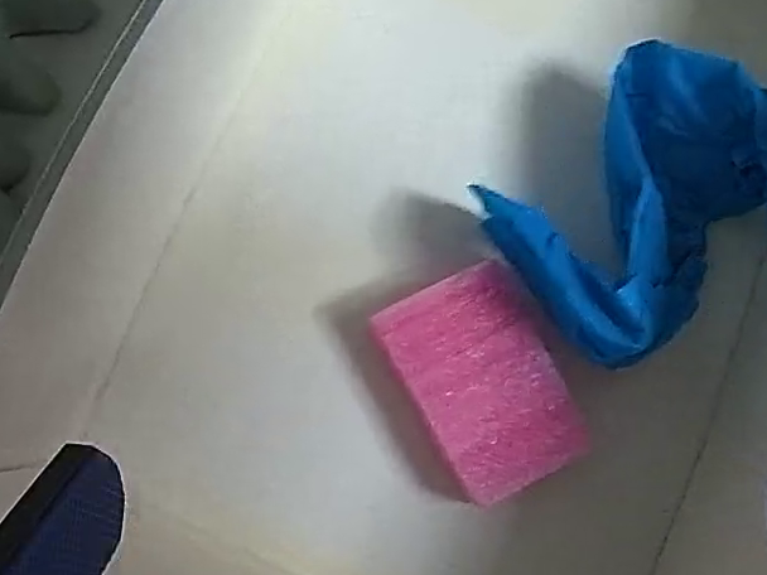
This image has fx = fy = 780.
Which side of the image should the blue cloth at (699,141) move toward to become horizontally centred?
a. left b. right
a
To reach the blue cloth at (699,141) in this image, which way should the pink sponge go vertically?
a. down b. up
b
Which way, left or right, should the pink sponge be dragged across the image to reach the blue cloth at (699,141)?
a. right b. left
a
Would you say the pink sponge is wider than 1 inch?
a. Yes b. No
a
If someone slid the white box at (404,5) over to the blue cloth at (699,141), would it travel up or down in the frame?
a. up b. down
b
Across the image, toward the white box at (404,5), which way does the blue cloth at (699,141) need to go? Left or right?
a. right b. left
b
